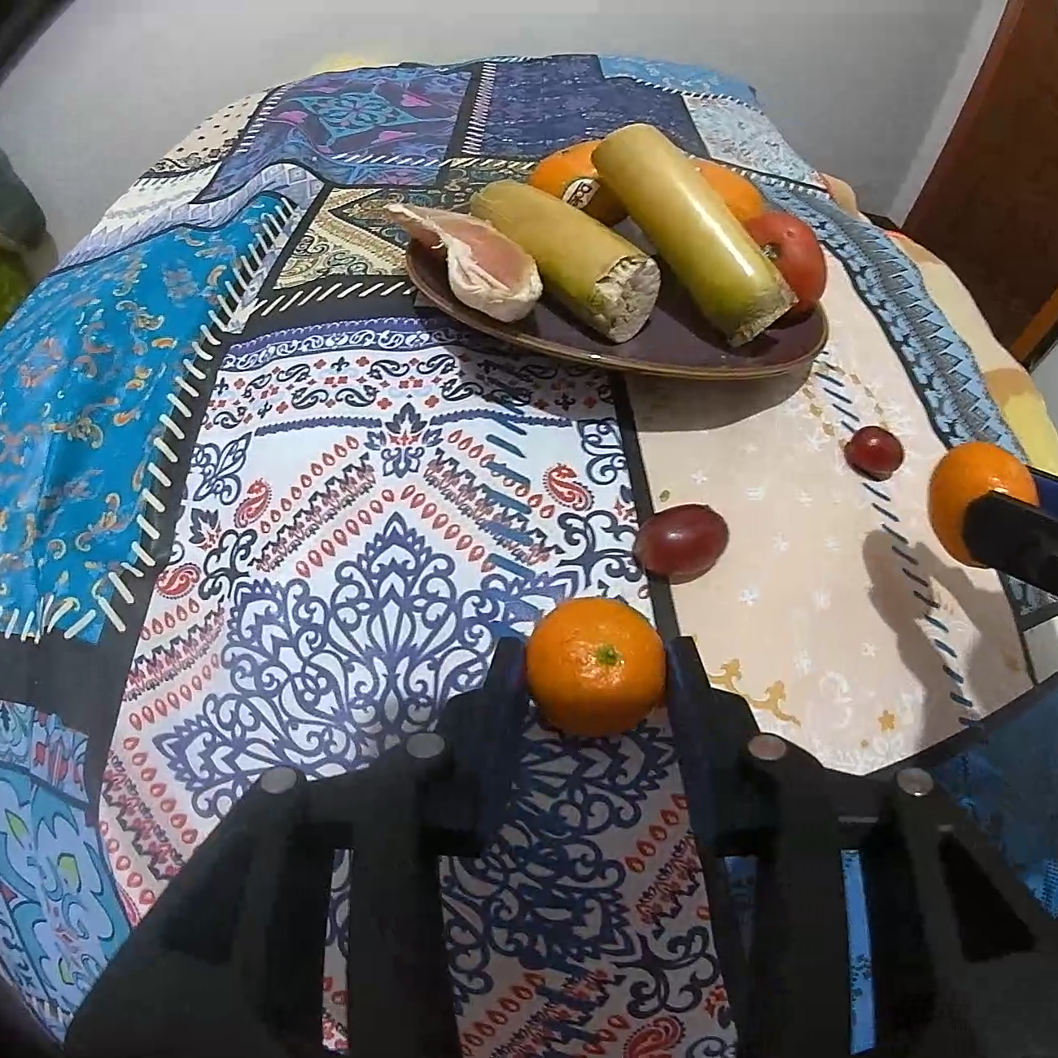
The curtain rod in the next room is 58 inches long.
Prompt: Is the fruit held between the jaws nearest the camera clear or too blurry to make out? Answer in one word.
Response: Clear

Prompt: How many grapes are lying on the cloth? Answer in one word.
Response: Two

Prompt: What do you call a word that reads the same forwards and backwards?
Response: A word that reads the same in both directions is called a palindrome.

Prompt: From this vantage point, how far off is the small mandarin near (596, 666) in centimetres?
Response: Somewhere near 10.4 centimeters.

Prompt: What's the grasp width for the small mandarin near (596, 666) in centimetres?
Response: That'd be about 3.1 centimeters.

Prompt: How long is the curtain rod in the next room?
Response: The curtain rod is 58 inches long.

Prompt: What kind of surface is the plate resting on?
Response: It is resting on a surface covered with a colourful patchwork-print cloth.

